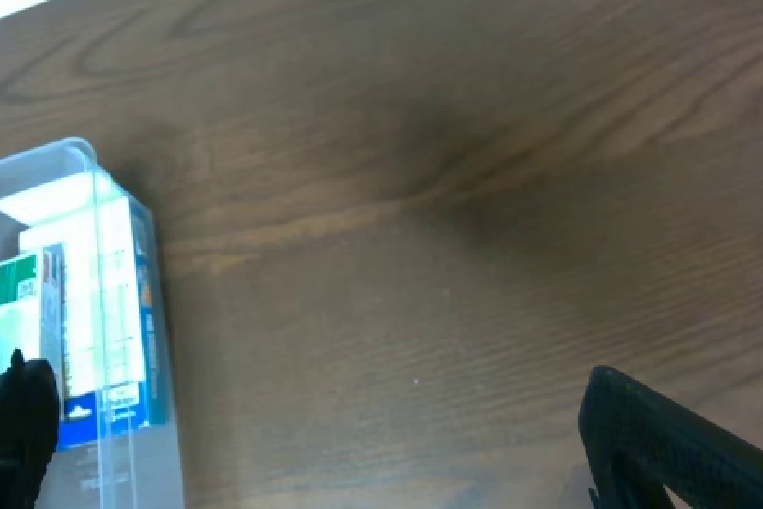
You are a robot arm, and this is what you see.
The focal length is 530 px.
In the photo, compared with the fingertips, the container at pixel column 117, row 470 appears lower.
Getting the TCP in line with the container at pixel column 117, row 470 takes 127 mm left and 214 mm down.
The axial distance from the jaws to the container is 161 mm.
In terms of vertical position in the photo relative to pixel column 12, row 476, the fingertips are further up.
